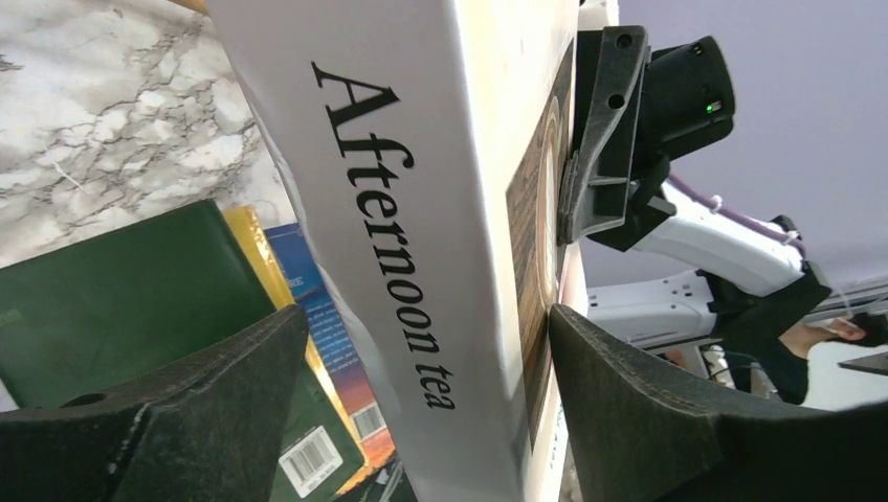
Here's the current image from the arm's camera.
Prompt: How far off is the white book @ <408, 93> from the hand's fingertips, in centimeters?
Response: 9.2 centimeters.

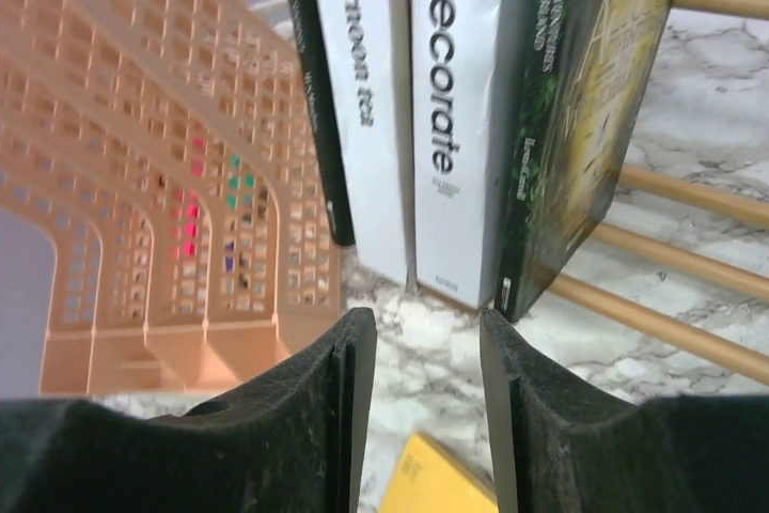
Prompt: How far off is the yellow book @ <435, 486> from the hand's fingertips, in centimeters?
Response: 26.8 centimeters.

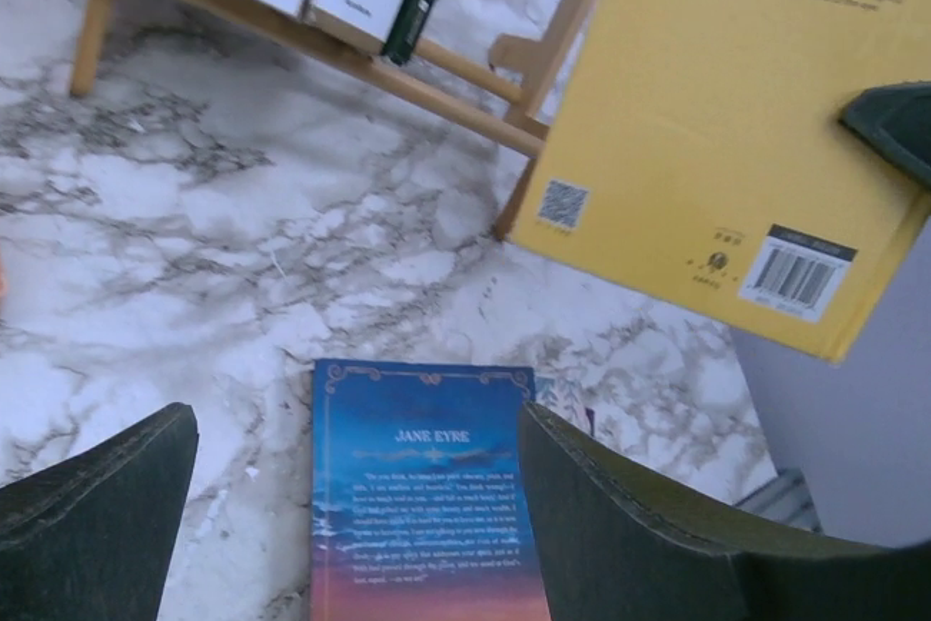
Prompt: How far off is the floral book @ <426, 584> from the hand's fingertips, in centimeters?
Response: 23.9 centimeters.

